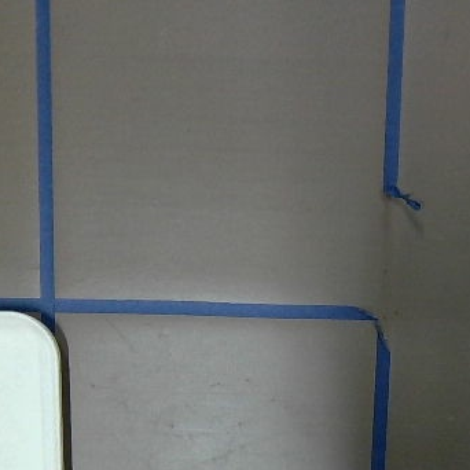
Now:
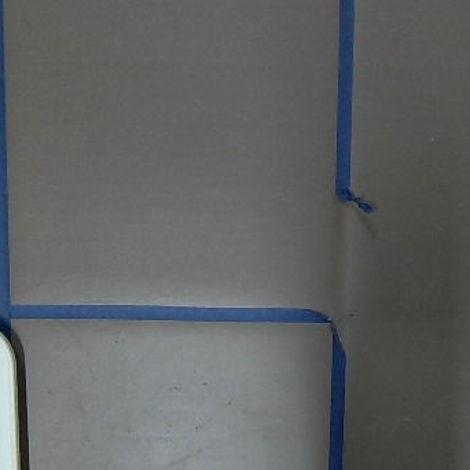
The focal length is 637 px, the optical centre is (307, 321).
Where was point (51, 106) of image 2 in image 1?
[97, 99]
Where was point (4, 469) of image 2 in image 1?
[47, 462]
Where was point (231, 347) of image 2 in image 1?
[275, 343]
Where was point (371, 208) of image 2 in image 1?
[420, 205]
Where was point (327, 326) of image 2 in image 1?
[372, 324]
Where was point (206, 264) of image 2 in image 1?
[251, 260]
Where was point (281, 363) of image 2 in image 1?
[324, 360]
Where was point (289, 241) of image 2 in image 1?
[335, 237]
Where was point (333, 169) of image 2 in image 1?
[380, 165]
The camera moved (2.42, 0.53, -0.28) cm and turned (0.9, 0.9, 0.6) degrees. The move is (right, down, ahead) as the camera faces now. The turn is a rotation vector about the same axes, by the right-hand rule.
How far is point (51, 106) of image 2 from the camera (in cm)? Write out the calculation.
In image 1: (97, 99)
Lens distortion: small
With the camera's turn undone = (97, 99) rotated by (-0.9, -0.9, -0.6) degrees = (85, 111)
Disparity in x = 85 - 51 = 34 px
Pixels from centre = 85 - 307 = -222 px
Depth = (focal length · move right - pixels from centre · move ahead) / disparity = (637 · 2.42 - (-222) · (-0.28)) / 34 = (1541.54 - 62.16) / 34 = 1479.38 / 34 = 43.5 cm
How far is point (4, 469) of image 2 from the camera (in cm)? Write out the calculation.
In image 1: (47, 462)
Lens distortion: small
With the camera's turn undone = (47, 462) rotated by (-0.9, -0.9, -0.6) degrees = (36, 476)
Disparity in x = 36 - 4 = 32 px
Pixels from centre = 36 - 307 = -271 px
Depth = (focal length · move right - pixels from centre · move ahead) / disparity = (637 · 2.42 - (-271) · (-0.28)) / 32 = (1541.54 - 75.88) / 32 = 1465.66 / 32 = 45.8 cm
